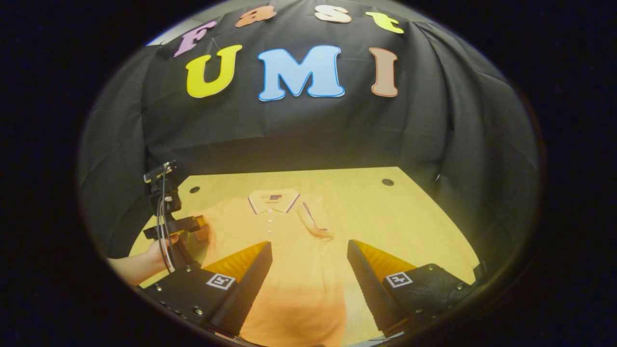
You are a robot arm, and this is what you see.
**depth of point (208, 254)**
273 mm

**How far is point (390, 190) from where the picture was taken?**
515 mm

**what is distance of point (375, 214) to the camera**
413 mm

